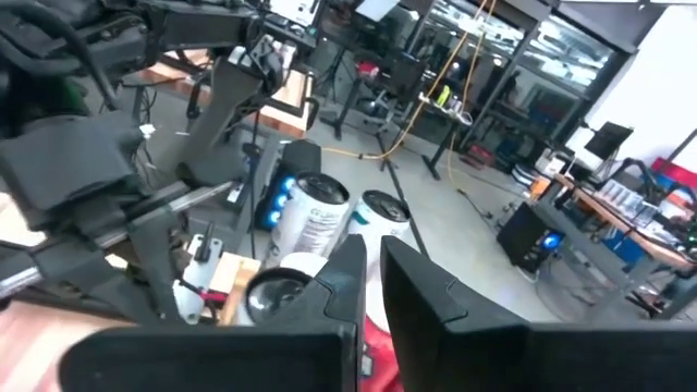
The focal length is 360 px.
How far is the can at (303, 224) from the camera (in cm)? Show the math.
Physical size ~ 5.2 cm
Edge pixels: (281, 215), (332, 237)
Size in pixels = sqrt((332 - 281)**2 + (237 - 215)**2) = 56 px
Depth = focal length * physical size / size in pixels = 360 * 5.2 / 56 = 33.4 cm
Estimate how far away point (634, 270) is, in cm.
255.2
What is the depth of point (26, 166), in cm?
15.7
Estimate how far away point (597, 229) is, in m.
3.353
